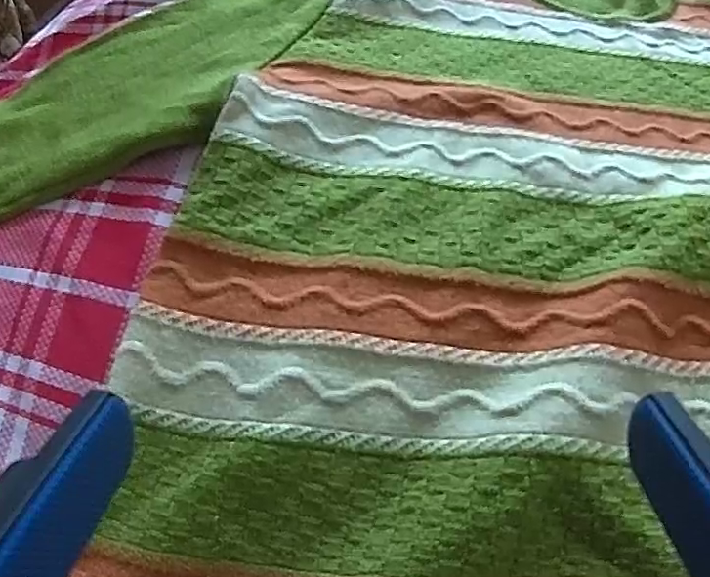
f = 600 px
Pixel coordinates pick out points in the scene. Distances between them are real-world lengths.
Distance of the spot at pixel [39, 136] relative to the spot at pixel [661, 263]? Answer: 29.0 centimeters or so.
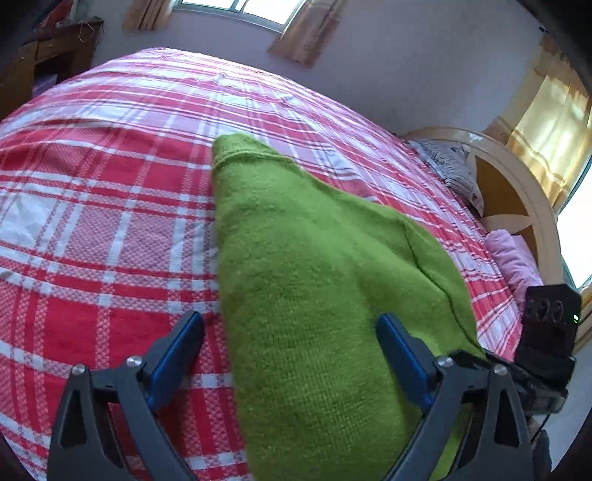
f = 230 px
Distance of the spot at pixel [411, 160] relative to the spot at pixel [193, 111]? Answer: 90.4 centimeters or so.
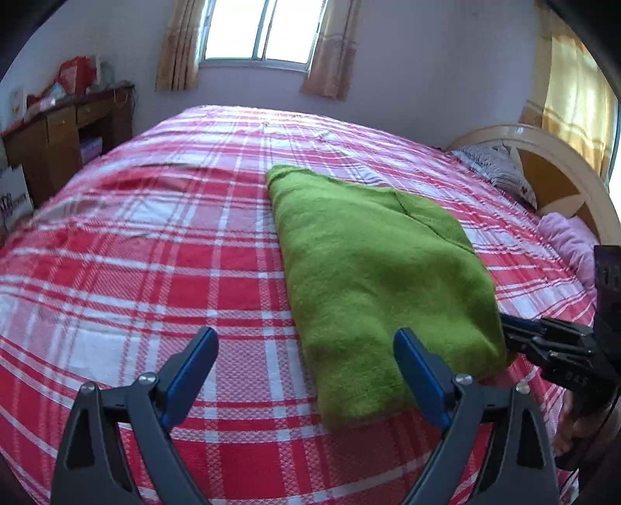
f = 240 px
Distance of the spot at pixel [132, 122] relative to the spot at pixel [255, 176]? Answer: 213.9 centimeters or so.
